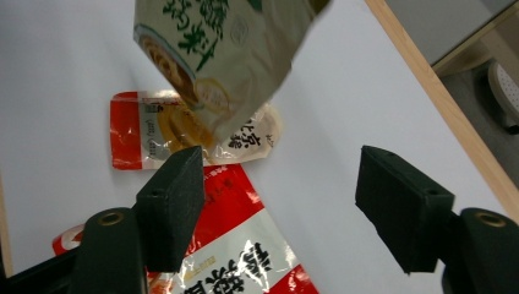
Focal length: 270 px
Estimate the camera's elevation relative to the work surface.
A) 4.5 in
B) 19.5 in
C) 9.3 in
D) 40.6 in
C
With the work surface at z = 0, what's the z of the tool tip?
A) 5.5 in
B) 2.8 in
A
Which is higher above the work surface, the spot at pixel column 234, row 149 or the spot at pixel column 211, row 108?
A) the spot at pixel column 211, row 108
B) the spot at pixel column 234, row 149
A
